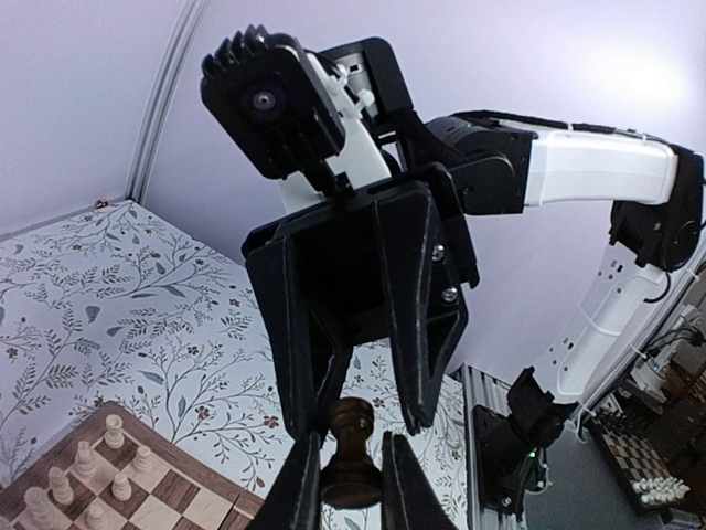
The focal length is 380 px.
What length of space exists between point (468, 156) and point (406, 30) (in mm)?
421

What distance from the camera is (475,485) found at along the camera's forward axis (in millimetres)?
406

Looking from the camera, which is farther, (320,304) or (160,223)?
(160,223)

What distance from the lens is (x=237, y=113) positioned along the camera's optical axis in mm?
114

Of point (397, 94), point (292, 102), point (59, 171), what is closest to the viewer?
point (292, 102)

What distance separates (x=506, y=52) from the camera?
49.3 cm

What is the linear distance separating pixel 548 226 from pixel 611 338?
0.274 m

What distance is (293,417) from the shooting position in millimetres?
104

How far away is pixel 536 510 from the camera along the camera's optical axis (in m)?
0.390

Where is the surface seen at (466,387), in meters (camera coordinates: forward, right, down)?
(0.607, 0.201, 0.221)

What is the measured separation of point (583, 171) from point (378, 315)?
0.196m

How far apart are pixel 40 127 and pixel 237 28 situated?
1.214 feet

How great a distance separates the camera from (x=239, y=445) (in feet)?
1.087

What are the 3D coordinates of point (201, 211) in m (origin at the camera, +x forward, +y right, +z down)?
(0.678, -0.284, -0.092)

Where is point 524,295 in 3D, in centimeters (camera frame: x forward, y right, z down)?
(61.7, 30.9, 6.4)

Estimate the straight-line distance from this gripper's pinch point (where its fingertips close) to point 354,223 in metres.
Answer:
0.086

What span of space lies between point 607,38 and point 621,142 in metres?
0.394

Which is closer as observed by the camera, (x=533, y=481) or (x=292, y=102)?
(x=292, y=102)

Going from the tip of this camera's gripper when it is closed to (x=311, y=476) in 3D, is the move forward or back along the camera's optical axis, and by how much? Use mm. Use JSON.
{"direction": "back", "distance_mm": 21}

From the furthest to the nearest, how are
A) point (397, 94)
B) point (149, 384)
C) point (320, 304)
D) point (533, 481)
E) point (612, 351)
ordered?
point (612, 351) → point (533, 481) → point (149, 384) → point (397, 94) → point (320, 304)

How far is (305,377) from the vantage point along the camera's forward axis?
0.116 metres

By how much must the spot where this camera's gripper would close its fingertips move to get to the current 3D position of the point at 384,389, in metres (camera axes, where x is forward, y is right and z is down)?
(0.419, 0.049, 0.132)

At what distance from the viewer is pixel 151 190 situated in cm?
69.0

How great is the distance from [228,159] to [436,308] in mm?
583

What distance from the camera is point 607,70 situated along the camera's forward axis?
0.461m

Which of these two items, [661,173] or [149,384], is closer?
[661,173]

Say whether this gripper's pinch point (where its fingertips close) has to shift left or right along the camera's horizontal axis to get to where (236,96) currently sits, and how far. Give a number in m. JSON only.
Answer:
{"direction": "left", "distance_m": 0.037}
